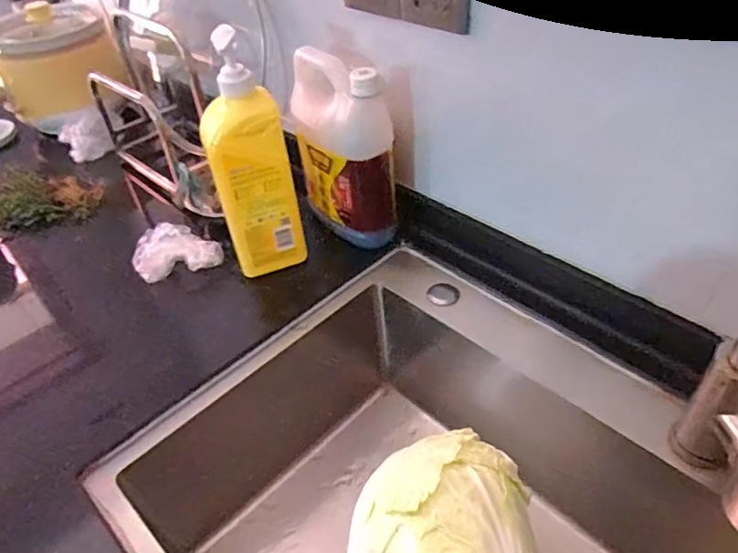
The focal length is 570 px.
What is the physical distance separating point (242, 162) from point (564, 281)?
0.396 metres

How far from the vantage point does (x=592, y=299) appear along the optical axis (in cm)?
66.2

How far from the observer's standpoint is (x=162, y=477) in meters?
0.583

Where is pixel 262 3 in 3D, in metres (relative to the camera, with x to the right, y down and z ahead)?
(-0.142, -0.365, 0.762)

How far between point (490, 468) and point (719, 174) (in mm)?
497

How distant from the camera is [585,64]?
0.695 m

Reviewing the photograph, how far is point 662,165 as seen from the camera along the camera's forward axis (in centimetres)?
69.7

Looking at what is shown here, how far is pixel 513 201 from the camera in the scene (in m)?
0.758

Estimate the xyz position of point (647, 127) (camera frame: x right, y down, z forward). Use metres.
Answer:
(0.338, -0.181, 0.694)

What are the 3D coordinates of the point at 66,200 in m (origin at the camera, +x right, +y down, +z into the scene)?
(-0.464, -0.117, 0.875)

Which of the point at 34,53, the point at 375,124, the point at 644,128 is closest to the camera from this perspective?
the point at 375,124

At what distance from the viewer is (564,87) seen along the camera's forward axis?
27.92 inches

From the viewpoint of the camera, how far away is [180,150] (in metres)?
1.001

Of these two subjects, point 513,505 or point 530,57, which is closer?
point 513,505

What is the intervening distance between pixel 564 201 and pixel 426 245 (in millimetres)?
190

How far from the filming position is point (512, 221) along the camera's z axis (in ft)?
2.503

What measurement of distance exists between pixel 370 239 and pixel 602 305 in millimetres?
287

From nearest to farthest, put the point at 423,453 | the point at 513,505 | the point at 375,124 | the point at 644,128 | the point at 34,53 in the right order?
the point at 513,505
the point at 423,453
the point at 375,124
the point at 644,128
the point at 34,53

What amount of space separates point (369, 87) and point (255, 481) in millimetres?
474

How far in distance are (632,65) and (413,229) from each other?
32.6cm

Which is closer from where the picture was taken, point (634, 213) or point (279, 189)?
point (279, 189)

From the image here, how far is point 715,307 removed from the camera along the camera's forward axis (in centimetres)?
50.9

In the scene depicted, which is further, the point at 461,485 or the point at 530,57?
the point at 530,57
